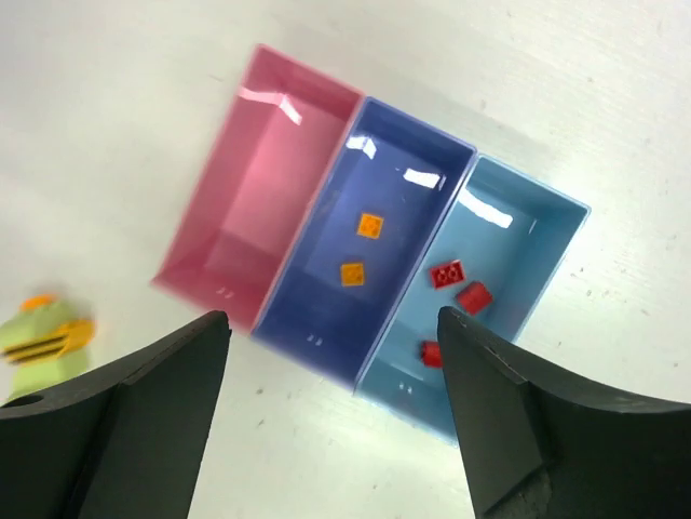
Input: Fingertips to the light blue bin near (510,227): how far?
1. 34 cm
2. 54 cm
3. 14 cm
4. 22 cm
Output: 4. 22 cm
Input: fingers to the pink bin near (286,127) how far
1. 38 cm
2. 65 cm
3. 22 cm
Output: 3. 22 cm
Input: Is the red lego near (449,273) positioned to the left or right of the gripper in this frame?
1. left
2. right
Output: 2. right
Input: How much farther forward along the tool axis is the red lego near (449,273) than the fingertips?
1. 12 cm
2. 21 cm
Output: 1. 12 cm
